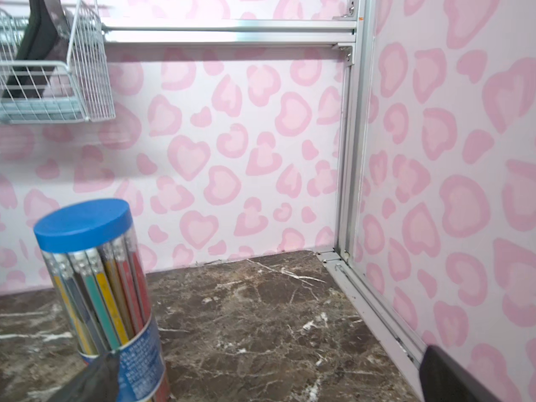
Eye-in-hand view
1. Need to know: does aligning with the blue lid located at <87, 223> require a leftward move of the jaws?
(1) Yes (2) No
(1) Yes
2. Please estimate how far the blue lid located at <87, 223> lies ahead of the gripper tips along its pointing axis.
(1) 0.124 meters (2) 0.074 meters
(1) 0.124 meters
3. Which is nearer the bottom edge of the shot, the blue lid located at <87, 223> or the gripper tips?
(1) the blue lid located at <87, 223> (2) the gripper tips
(2) the gripper tips
